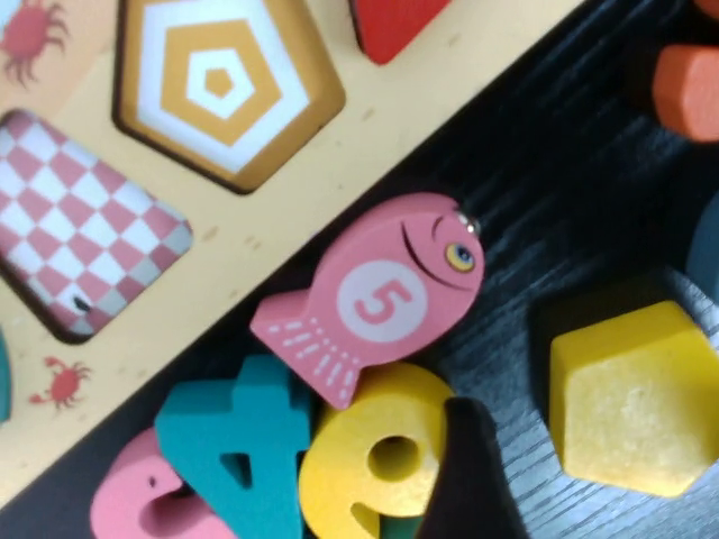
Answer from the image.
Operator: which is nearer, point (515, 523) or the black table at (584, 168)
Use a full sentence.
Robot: In this photo, of point (515, 523) and the black table at (584, 168), the one closer to the camera is point (515, 523).
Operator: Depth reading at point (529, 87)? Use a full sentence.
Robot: Judging by eye, point (529, 87) is 4.4 inches from the camera.
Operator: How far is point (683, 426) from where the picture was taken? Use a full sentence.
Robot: Point (683, 426) is at a depth of 4.8 inches.
